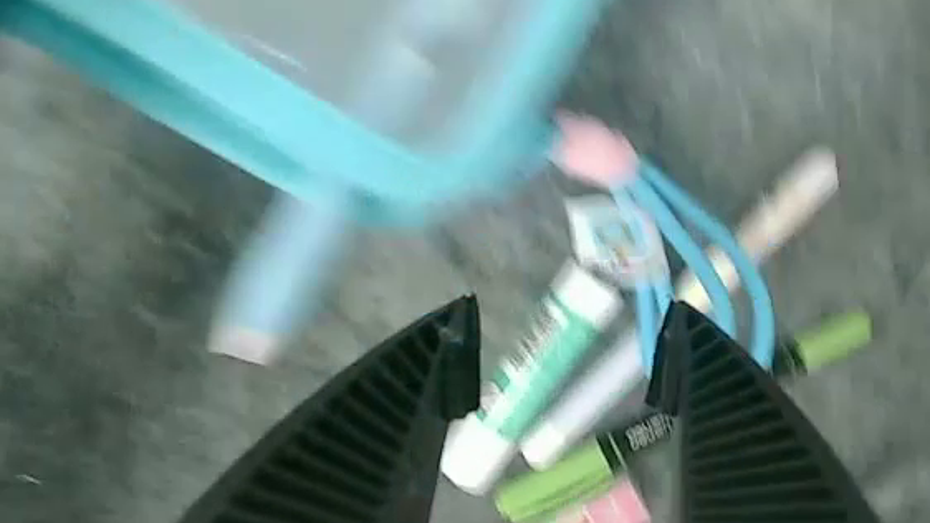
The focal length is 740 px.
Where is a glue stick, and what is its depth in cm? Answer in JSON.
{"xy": [580, 307], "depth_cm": 24.0}
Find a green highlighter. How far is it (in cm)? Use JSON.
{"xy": [586, 472], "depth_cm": 26.2}
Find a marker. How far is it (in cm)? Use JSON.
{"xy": [806, 186], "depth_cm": 25.0}
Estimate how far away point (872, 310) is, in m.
0.26
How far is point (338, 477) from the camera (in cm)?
9.0
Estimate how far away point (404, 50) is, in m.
0.24
